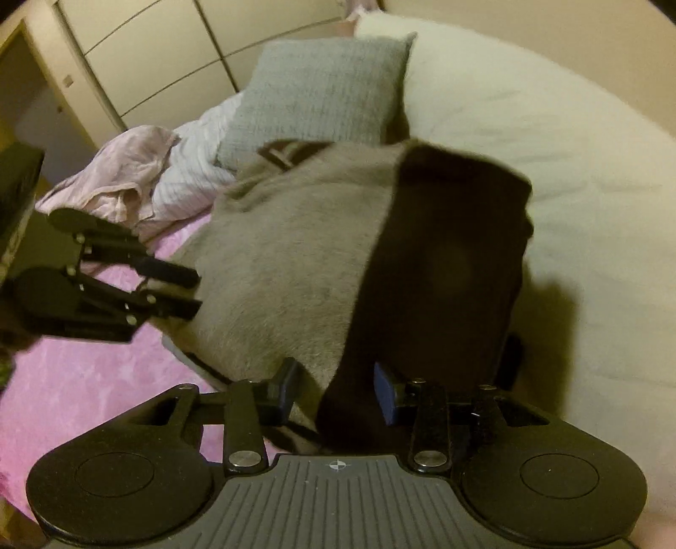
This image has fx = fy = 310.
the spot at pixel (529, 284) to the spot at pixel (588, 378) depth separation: 7.2 cm.
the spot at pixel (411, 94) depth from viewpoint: 51.9 cm.
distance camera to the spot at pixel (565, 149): 21.8 cm.
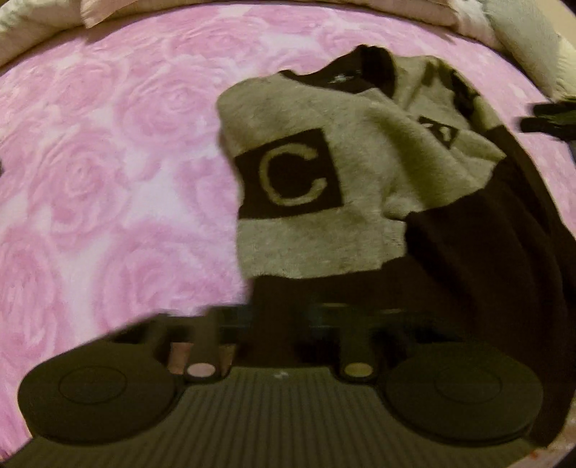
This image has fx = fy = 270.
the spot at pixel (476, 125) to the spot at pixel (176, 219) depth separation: 9.7 cm.
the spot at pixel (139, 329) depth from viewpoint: 7.9 cm.
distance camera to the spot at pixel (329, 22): 33.5 cm.
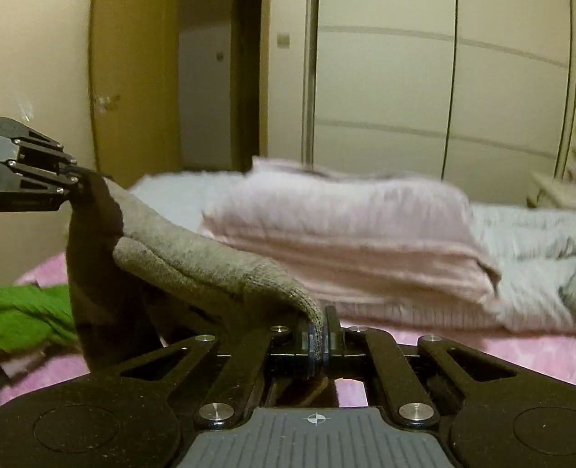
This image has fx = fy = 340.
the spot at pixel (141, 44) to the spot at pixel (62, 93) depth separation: 47.6 cm.
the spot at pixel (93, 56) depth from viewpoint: 173.5 cm.
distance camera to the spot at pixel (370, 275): 76.0 cm.
